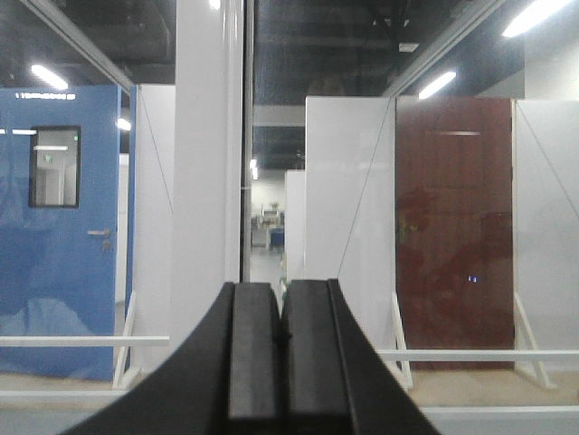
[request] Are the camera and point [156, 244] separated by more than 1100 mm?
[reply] no
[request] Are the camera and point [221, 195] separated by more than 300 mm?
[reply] yes
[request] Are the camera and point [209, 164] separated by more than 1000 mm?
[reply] no
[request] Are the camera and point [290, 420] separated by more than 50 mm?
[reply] yes
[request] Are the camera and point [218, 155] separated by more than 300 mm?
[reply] yes
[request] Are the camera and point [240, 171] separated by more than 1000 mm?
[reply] no
